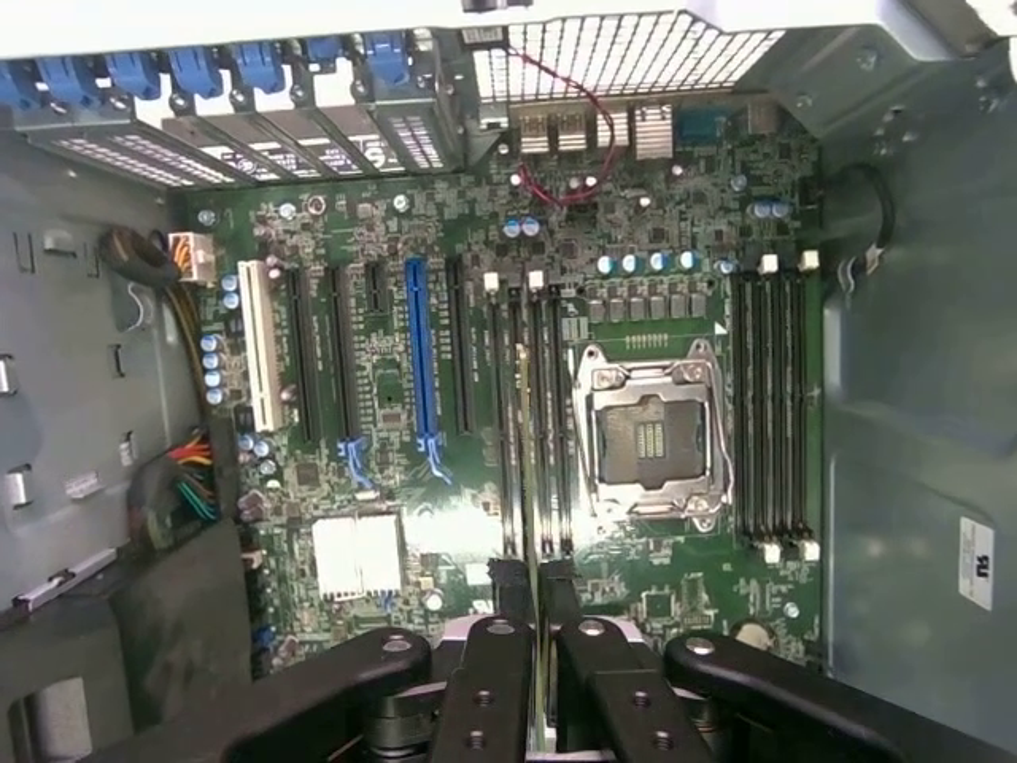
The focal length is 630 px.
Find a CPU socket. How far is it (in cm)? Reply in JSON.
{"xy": [655, 460], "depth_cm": 33.0}
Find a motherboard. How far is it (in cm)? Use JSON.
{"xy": [467, 374], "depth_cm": 32.6}
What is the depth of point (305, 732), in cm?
8.3
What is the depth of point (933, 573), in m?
0.247
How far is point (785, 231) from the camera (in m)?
0.317
